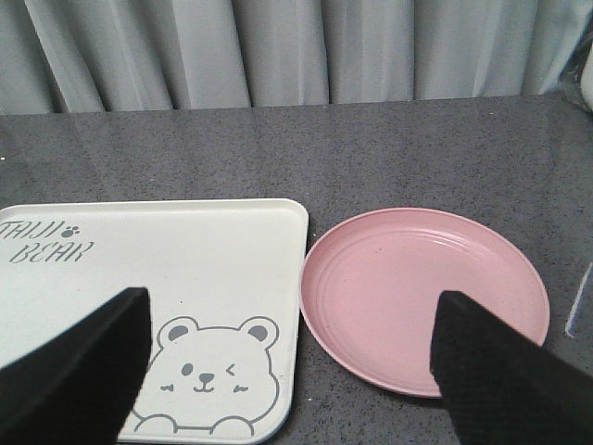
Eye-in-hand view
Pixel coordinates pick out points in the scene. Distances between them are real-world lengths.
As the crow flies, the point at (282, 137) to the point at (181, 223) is 21.9 centimetres.
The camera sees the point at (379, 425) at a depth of 32.2 centimetres.
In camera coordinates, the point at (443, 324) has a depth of 11.7 centimetres.
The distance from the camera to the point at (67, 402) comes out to 7.9 centimetres.
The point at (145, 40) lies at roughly 69.1 centimetres from the camera.
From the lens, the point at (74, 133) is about 72.5 centimetres away.
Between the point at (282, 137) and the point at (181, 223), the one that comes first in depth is the point at (181, 223).
